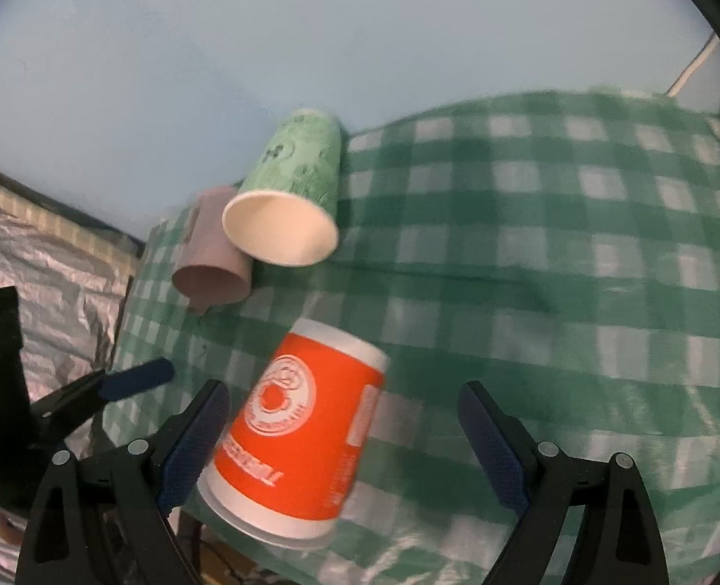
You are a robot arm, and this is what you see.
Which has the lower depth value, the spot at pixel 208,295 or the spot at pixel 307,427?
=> The nearer one is the spot at pixel 307,427.
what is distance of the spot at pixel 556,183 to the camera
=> Looks like 17.2 centimeters.
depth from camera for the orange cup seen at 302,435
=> Maybe 12.5 centimeters.
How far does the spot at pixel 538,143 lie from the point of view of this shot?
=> About 18.8 centimeters.
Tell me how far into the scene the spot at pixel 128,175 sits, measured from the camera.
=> 35.2 centimeters, roughly.
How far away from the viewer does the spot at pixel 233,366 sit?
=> Estimated at 24.6 centimeters.
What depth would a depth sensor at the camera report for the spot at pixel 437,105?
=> Estimated at 24.1 centimeters.
